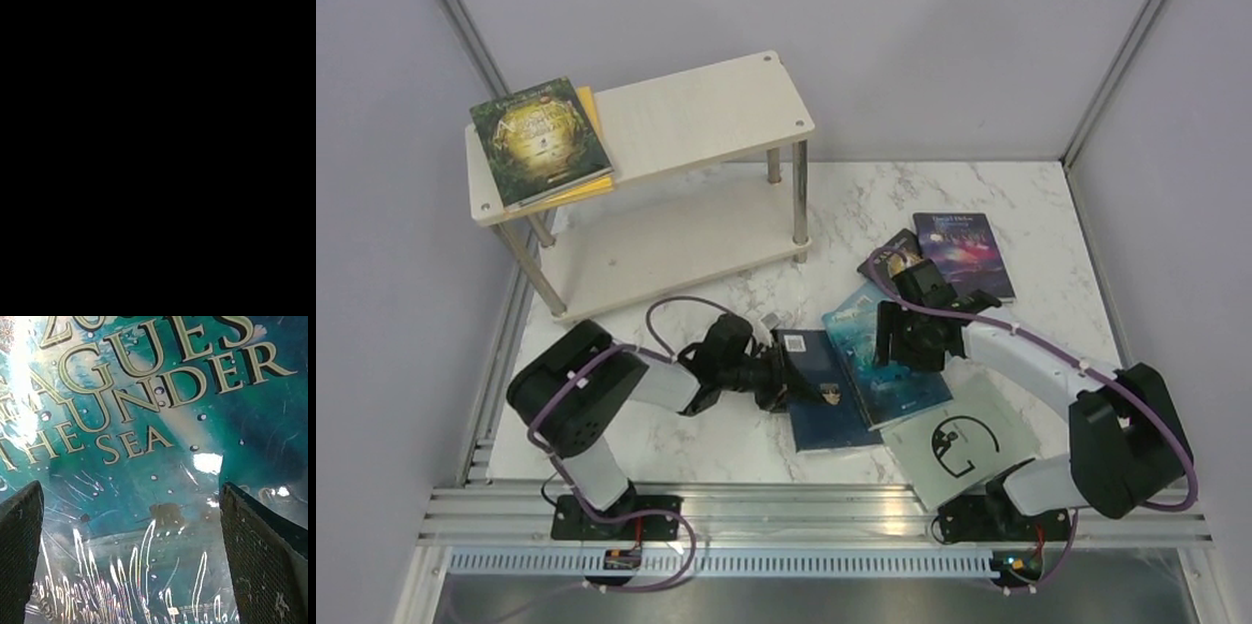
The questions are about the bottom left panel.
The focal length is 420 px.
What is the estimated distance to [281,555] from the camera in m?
0.090

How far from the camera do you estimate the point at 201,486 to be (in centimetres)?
14.8

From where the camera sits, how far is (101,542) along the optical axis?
16.8 cm

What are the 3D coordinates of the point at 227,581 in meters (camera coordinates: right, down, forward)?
(0.029, 0.044, 0.172)

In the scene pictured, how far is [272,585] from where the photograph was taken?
96 millimetres

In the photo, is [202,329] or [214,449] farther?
[214,449]

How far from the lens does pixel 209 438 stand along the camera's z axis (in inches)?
5.40

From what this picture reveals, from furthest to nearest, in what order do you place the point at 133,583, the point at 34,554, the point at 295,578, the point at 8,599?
the point at 133,583 → the point at 34,554 → the point at 8,599 → the point at 295,578

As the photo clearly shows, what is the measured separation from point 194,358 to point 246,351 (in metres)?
0.015

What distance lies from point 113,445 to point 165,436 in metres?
0.018

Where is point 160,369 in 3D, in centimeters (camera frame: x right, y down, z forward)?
(0.2, -3.0, 12.5)

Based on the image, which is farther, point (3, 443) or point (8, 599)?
point (3, 443)

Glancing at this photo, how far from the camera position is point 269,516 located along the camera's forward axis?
112 mm

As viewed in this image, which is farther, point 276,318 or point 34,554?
point 34,554

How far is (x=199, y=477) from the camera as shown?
5.75 inches

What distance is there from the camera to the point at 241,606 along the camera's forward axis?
0.411ft

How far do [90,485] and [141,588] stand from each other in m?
0.053

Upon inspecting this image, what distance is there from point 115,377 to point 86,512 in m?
0.057

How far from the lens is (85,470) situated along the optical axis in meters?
0.149

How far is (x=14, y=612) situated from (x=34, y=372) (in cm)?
7.1

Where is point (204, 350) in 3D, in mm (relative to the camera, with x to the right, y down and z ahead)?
(15, -35, 121)

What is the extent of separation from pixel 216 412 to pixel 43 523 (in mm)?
81

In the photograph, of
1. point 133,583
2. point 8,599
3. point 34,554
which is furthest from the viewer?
point 133,583
